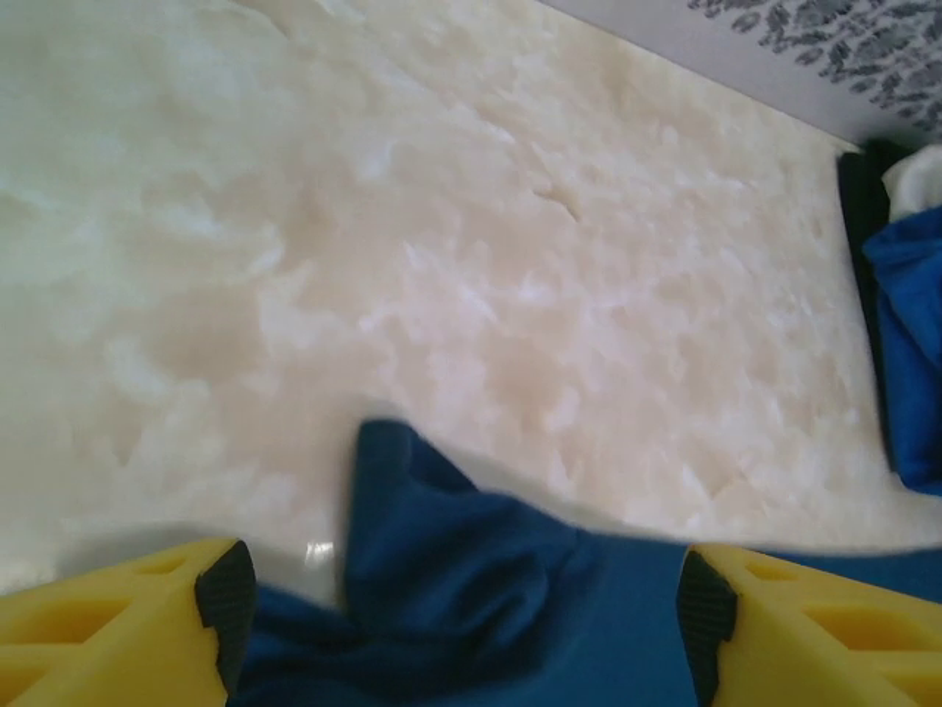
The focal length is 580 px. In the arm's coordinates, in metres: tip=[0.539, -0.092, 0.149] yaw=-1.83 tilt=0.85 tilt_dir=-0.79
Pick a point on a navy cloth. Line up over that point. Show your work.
Navy cloth: pixel (904, 254)
Where the gripper would land: (282, 534)
Gap right in the picture: about 0.376 m
Gap up in the picture: about 0.171 m
Picture right, in the arm's axes = (cos(yaw), sin(yaw)) = (cos(-1.83), sin(-1.83)) = (-0.256, -0.967)
Picture up, in the arm's axes = (-sin(yaw), cos(yaw)) = (0.967, -0.256)
Move = gap right * picture right + gap up * picture up = 0.376 * (-0.256, -0.967) + 0.171 * (0.967, -0.256) = (0.069, -0.407) m
Goal = tip + move = (0.539, -0.092) + (0.069, -0.407) = (0.608, -0.499) m
Distance to move = sqrt(0.069^2 + (-0.407)^2) = 0.413 m
Already lined up (within 0.02 m)? 0.413 >= 0.02, so no
